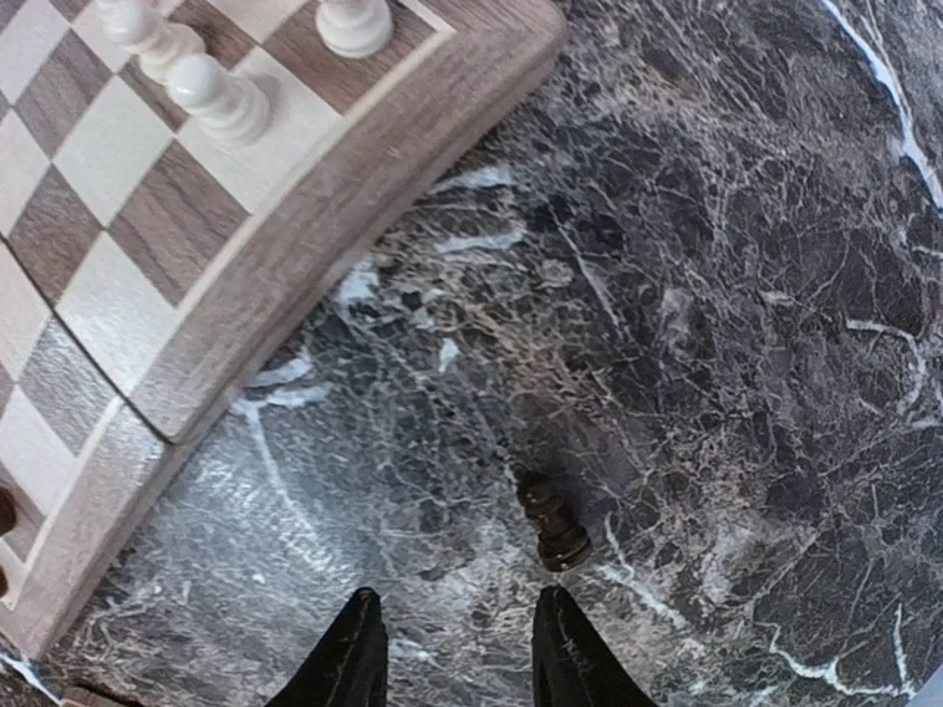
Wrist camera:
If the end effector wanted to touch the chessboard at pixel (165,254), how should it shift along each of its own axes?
2.8 inches left, 2.5 inches up and 1.7 inches forward

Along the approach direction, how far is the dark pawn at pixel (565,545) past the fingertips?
Around 1.6 inches

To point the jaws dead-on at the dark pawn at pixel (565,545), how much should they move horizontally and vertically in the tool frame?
1.2 inches right and 0.9 inches down

